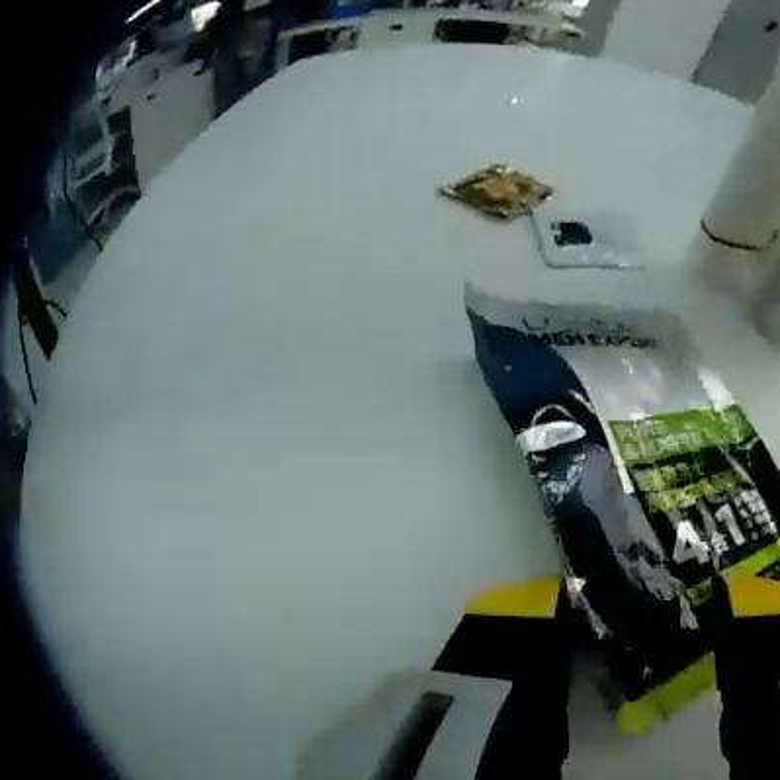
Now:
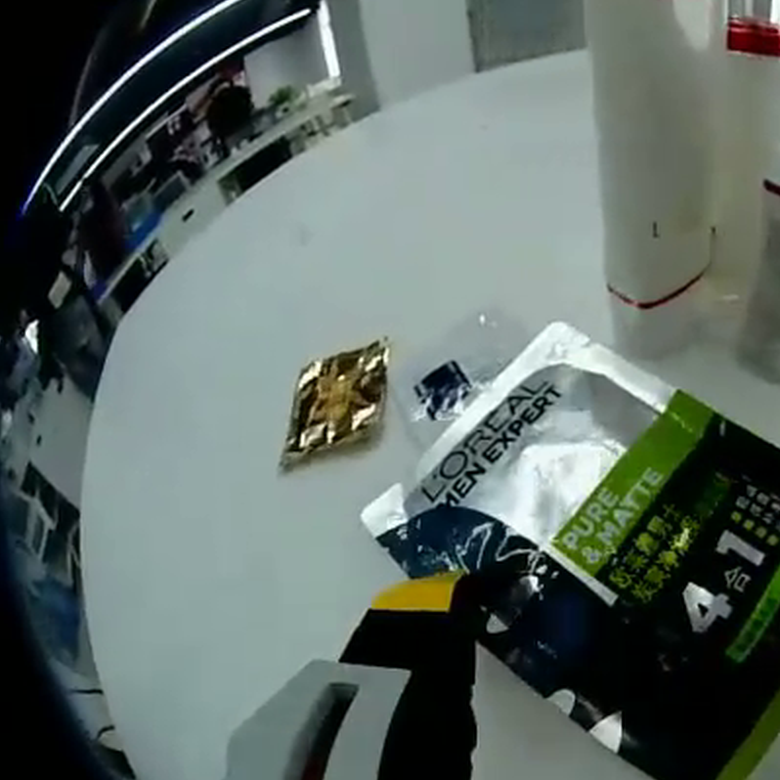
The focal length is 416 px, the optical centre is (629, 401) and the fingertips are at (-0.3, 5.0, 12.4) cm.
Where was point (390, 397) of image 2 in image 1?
[536, 216]
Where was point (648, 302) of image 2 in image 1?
[717, 242]
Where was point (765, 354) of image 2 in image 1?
[763, 309]
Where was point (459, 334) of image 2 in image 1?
[597, 216]
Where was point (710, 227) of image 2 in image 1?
[775, 228]
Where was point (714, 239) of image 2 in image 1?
[774, 237]
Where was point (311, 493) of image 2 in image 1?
[452, 225]
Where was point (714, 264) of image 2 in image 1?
[766, 249]
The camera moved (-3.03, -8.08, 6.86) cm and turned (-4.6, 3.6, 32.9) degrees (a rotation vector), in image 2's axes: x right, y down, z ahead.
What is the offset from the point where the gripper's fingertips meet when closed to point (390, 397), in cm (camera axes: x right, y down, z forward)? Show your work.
Same point in image 1: (536, 216)
Lens distortion: too large to triangulate
Depth by eye ≈ 16.3 cm
Right of the camera ≈ -10.7 cm
Down from the camera ≈ -0.2 cm
From the fingertips = (right, down, depth) - fingertips = (-10.7, -0.2, 16.3) - (-0.3, 5.0, 12.4) = (-10.4, -5.2, 3.9) cm
Between the fingers? no
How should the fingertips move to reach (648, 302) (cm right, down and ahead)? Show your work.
Same point in image 1: (717, 242)
Lens distortion: too large to triangulate
Depth by eye ≈ 14.2 cm
Right of the camera = (x - centre x) × depth / focal length = (648 - 629) × 14.2 / 416 = 0.6 cm
Down from the camera = (y - centre y) × depth / focal length = (302 - 401) × 14.2 / 416 = -3.4 cm
From the fingertips = (right, down, depth) - fingertips = (0.6, -3.4, 14.2) - (-0.3, 5.0, 12.4) = (0.9, -8.4, 1.8) cm
Between the fingers? no
